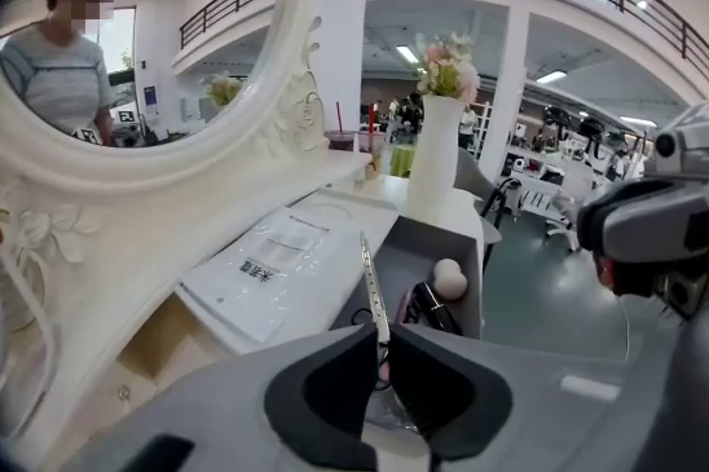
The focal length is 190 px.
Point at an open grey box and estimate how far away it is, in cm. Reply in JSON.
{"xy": [414, 241], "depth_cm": 29.5}
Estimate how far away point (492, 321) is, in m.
1.033
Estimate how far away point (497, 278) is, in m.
1.336
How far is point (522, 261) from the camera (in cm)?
151.1
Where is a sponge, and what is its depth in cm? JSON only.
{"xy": [449, 278], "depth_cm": 22.5}
